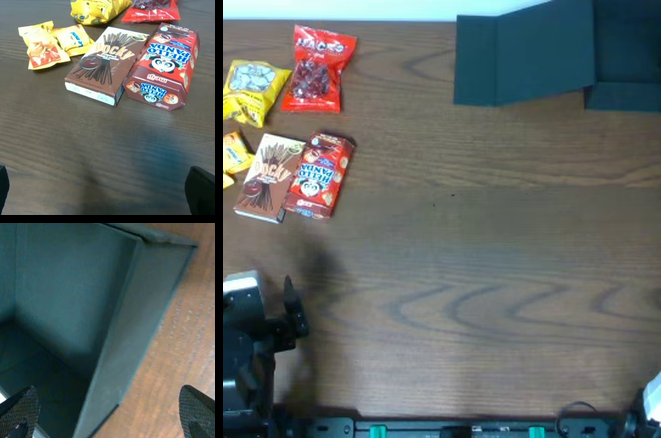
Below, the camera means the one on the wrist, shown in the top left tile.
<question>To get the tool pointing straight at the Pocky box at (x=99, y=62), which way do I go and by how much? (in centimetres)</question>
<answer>Right: 0.7cm, up: 0.7cm</answer>
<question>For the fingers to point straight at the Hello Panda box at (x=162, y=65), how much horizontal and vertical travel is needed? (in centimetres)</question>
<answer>Right: 8.7cm, up: 1.1cm</answer>
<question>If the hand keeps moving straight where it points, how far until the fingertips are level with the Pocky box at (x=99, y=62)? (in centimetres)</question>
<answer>~21.0cm</answer>
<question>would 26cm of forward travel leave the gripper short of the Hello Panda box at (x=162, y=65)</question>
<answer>No</answer>
